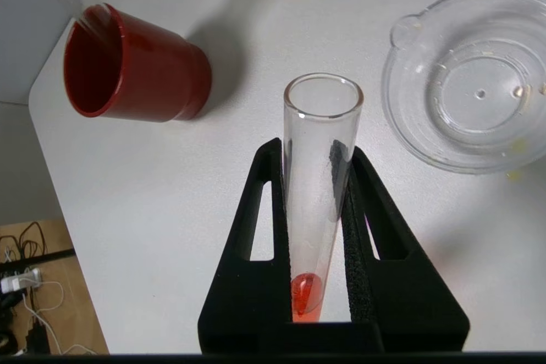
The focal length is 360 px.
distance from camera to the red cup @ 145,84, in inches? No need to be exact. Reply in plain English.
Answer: The red cup @ 145,84 is at a depth of 10 inches.
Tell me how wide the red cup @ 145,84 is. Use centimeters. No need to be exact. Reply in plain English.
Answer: To fit around the red cup @ 145,84, the fingers should spread 7 centimeters.
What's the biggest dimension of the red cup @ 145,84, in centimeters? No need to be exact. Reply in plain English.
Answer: The longest visible dimension of the red cup @ 145,84 is 11 centimeters.
